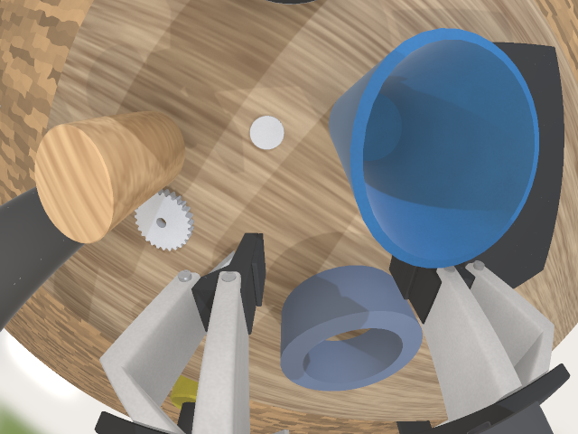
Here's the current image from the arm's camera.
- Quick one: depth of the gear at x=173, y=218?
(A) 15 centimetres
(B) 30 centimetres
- A
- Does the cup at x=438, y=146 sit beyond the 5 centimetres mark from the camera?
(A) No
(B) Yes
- B
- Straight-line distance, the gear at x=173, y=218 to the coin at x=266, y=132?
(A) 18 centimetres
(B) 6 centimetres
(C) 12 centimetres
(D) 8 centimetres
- D
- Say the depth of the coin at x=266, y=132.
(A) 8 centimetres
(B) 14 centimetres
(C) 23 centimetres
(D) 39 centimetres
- B
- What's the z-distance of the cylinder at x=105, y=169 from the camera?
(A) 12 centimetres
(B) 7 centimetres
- B
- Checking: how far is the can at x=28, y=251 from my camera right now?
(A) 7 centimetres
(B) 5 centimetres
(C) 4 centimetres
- A
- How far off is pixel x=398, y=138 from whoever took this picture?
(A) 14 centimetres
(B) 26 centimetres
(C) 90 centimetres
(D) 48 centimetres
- A
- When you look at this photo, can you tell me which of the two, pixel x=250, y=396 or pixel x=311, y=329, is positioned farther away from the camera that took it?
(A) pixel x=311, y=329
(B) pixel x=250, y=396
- B
